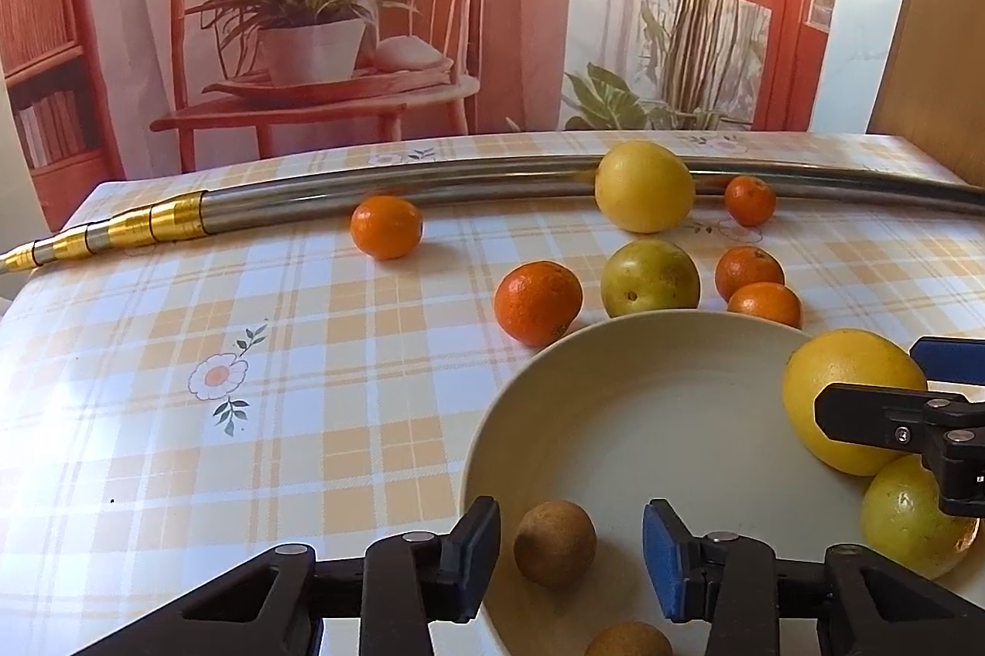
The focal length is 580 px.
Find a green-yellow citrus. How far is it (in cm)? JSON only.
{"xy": [651, 277], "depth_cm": 24.9}
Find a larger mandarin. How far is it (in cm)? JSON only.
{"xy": [538, 302], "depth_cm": 24.6}
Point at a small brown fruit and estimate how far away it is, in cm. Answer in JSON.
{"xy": [556, 541], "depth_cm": 16.7}
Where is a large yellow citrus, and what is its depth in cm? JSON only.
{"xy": [643, 186], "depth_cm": 31.6}
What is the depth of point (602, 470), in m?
0.212
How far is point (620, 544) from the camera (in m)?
0.190
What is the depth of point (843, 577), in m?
0.083
